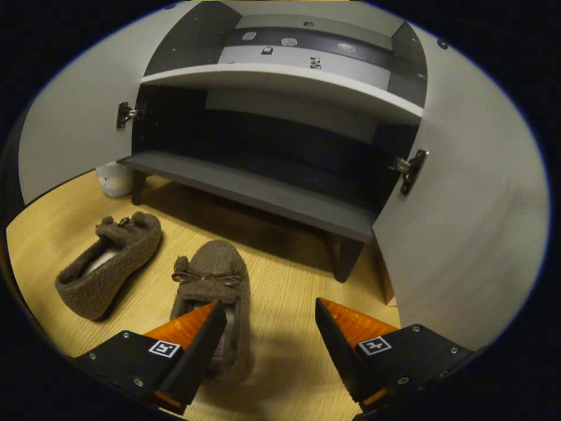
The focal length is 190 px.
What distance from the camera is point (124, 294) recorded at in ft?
0.484

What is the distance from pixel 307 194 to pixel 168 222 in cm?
24.5

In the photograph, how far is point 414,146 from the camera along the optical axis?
0.167 m

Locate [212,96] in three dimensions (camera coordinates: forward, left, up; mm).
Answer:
(402, 182, 363)

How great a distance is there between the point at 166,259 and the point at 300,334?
0.718ft

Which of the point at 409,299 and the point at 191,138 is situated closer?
the point at 409,299

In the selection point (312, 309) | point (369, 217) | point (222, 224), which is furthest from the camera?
point (222, 224)

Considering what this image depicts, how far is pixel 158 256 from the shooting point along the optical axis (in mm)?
221

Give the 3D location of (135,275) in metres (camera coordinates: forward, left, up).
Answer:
(0.178, 0.193, -0.099)

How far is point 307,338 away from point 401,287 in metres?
0.139

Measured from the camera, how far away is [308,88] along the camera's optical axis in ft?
0.734

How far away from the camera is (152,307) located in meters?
0.153

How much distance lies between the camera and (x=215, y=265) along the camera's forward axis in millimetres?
179

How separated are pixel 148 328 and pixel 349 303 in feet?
0.925

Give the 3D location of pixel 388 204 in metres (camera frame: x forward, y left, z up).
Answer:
(0.211, -0.139, 0.009)

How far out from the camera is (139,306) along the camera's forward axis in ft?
0.477

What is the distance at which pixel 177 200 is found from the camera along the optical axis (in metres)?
0.351

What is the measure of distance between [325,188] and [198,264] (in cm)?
25.2

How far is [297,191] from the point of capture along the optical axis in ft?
0.936

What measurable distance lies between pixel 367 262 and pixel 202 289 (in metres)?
0.318

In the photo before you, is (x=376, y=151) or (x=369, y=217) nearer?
(x=369, y=217)

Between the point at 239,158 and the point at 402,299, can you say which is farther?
the point at 239,158

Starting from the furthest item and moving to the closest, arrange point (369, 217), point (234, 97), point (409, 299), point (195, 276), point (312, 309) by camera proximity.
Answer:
1. point (234, 97)
2. point (369, 217)
3. point (312, 309)
4. point (195, 276)
5. point (409, 299)
